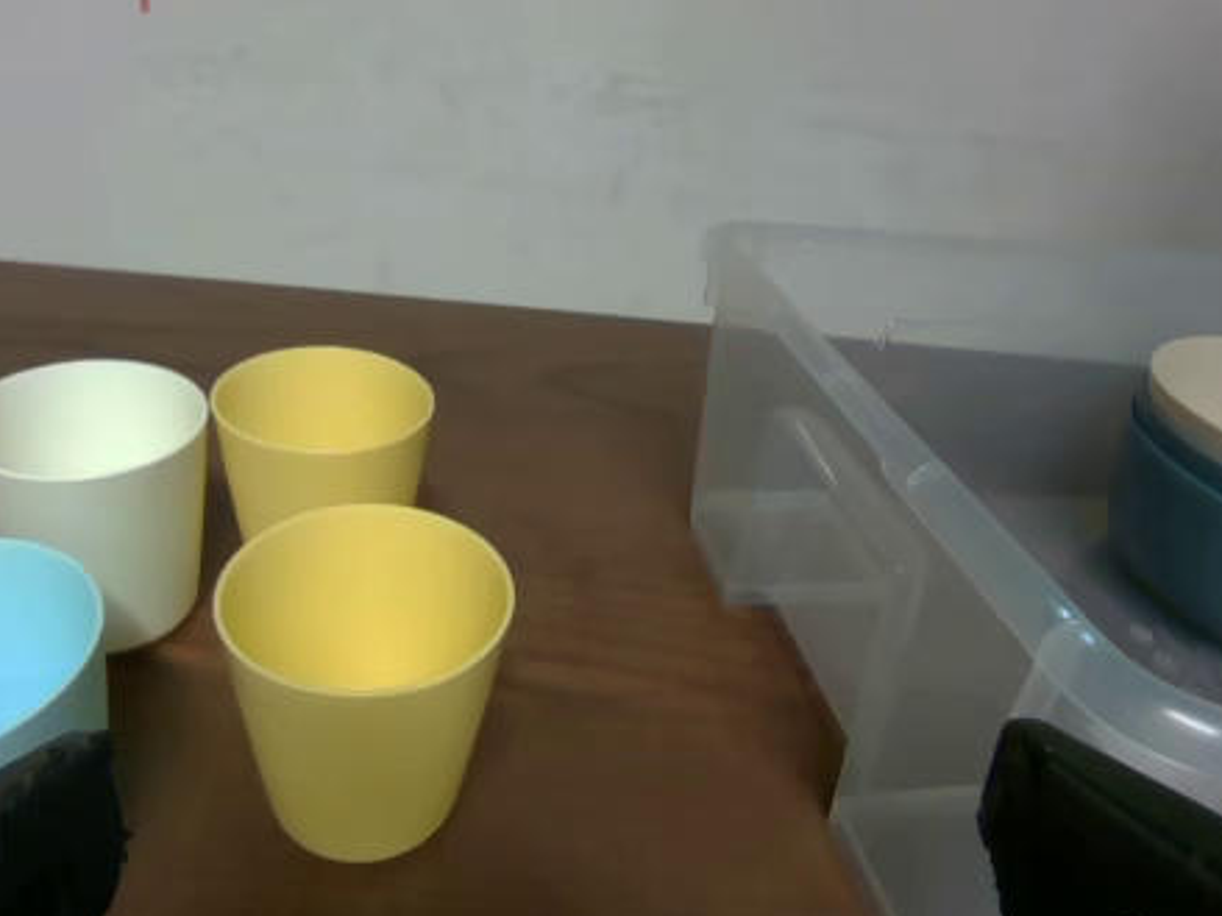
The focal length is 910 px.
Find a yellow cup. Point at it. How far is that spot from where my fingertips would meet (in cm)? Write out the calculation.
Where the fingertips would meet: at (526, 773), depth ≈ 9.5 cm
Yellow cup: at (366, 594), depth ≈ 27.3 cm
Forward = object depth - fingertip depth = 27.3 - 9.5 = 17.8 cm
Right of the fingertips ≈ -5.0 cm
Down from the fingertips ≈ 0.9 cm
Straight-line distance = sqrt(forward^2 + right^2 + down^2) = sqrt(17.8^2 + (-5.0)^2 + 0.9^2) = 18.5 cm
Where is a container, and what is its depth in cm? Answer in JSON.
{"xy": [928, 363], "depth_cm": 40.8}
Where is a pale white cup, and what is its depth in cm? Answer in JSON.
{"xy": [79, 435], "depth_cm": 32.5}
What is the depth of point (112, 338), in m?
0.512
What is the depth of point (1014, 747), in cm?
9.0
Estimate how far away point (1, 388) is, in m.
0.302
